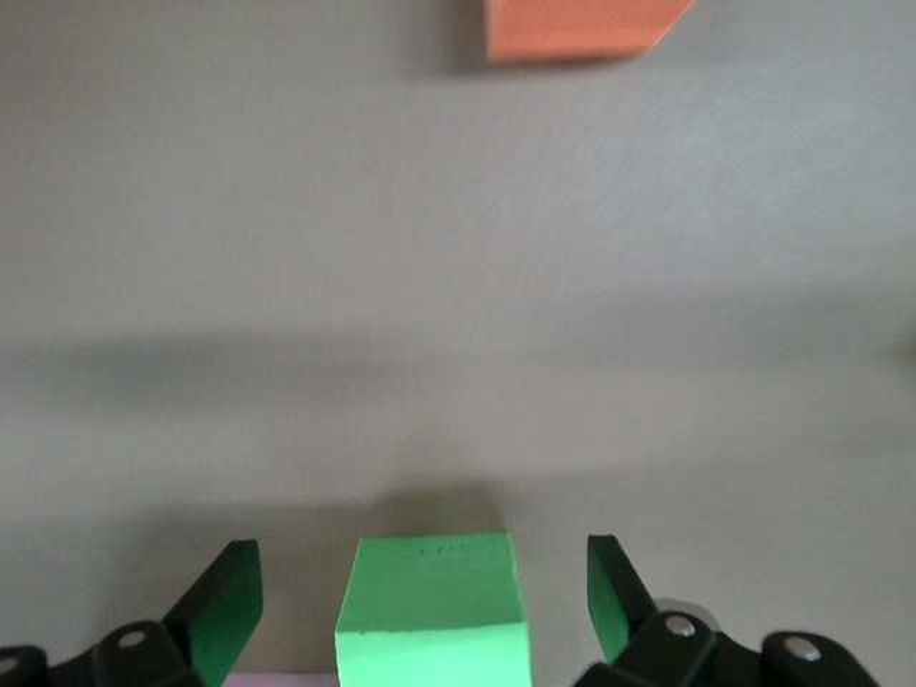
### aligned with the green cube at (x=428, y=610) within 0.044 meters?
Yes.

